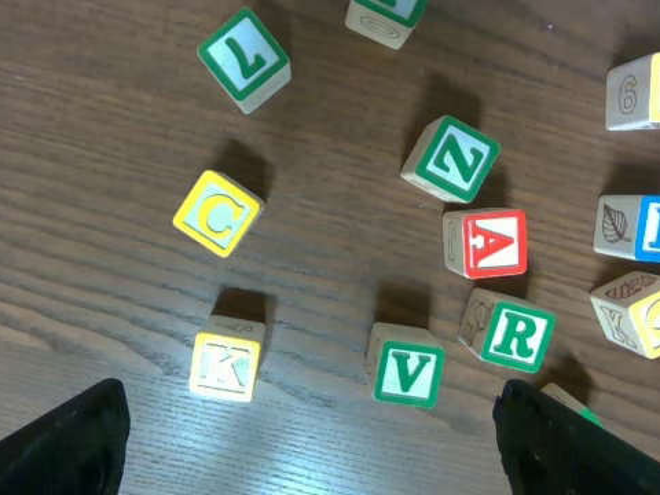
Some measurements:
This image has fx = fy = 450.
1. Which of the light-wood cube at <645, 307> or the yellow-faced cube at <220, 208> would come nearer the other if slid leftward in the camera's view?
the light-wood cube
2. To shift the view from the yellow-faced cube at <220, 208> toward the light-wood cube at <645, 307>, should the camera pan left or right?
right
